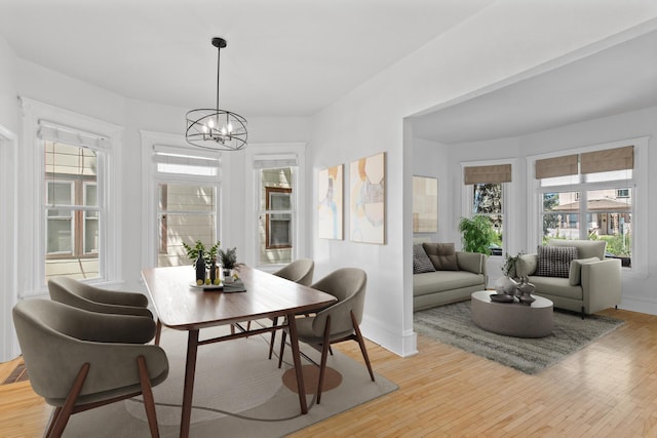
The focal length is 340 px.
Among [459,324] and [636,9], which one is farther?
[459,324]

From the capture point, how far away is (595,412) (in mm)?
2289

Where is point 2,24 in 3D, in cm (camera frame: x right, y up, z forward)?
(-260, 155, 272)

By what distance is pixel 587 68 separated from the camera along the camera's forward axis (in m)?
3.38

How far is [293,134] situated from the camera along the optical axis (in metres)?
5.08

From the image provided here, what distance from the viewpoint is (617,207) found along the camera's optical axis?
5.07 meters

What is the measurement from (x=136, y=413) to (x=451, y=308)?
3.94m

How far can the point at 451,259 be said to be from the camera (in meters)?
5.50

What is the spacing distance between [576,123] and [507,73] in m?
4.07

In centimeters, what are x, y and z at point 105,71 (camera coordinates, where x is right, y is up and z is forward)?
(-231, 153, 354)

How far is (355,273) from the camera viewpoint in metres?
2.96

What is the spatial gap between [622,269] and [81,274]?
721 cm

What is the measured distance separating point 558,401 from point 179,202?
467cm

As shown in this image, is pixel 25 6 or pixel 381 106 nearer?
pixel 25 6

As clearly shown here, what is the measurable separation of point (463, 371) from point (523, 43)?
2540 mm

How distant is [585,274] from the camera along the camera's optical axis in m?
4.27

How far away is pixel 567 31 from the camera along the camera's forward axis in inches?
79.1

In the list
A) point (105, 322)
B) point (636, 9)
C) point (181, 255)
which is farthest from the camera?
point (181, 255)

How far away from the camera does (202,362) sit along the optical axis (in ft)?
10.0

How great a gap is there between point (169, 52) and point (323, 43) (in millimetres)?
1425

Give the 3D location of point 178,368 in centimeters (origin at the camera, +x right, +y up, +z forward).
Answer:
(-131, -130, 297)

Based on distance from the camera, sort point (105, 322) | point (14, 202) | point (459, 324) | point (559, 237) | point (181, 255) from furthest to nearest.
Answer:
point (559, 237) → point (181, 255) → point (459, 324) → point (14, 202) → point (105, 322)

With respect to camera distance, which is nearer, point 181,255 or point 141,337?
point 141,337
